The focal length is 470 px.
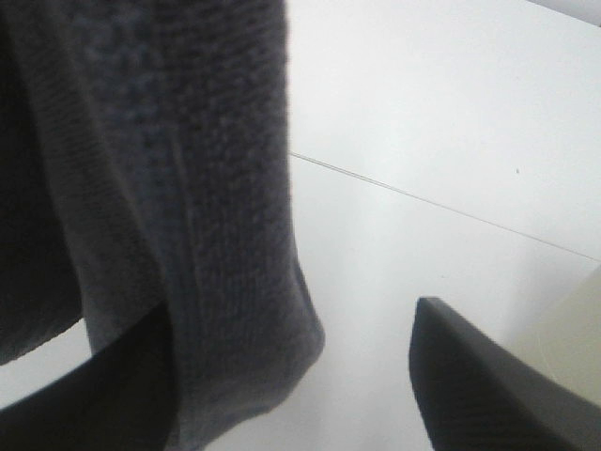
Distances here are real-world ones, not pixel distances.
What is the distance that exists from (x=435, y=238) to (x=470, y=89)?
0.277 metres

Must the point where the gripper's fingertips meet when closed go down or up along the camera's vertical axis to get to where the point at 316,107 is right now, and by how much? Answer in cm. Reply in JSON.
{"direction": "up", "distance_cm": 14.6}

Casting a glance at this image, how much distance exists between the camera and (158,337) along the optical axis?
0.311 ft

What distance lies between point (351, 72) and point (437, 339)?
1.730 ft

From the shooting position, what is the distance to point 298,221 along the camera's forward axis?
423 millimetres

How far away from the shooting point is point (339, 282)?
1.288ft

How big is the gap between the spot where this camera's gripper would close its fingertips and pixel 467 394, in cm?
4.5

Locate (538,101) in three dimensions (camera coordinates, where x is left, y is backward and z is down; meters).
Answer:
(-0.327, -0.652, -0.148)

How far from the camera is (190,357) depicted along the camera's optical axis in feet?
0.364

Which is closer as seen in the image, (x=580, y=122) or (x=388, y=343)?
(x=388, y=343)

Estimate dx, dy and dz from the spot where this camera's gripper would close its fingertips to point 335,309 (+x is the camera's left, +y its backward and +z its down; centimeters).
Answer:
(-2.8, -25.5, 4.9)

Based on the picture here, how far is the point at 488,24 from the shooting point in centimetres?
76.2

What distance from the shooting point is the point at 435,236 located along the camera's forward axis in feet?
1.480

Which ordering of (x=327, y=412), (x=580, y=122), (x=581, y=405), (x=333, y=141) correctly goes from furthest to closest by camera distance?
(x=580, y=122) → (x=333, y=141) → (x=327, y=412) → (x=581, y=405)

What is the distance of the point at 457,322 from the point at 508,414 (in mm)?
32

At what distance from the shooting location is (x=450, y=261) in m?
0.436

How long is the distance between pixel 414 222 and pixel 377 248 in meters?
0.056

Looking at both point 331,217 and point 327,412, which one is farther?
point 331,217

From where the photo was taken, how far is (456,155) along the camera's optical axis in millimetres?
538

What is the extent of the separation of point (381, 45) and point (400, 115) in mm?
141

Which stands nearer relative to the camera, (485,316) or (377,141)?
(485,316)

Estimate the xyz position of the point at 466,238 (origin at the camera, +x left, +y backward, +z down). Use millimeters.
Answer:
(-161, -460, 28)

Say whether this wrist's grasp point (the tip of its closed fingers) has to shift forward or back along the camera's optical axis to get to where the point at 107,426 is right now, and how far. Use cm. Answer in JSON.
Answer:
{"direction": "back", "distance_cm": 5.0}

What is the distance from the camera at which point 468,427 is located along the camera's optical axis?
0.088m

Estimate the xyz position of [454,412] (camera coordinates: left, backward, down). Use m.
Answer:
(-0.031, -0.094, 0.040)

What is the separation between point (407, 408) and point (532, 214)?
275 mm

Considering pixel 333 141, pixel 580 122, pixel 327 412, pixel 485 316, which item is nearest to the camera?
pixel 327 412
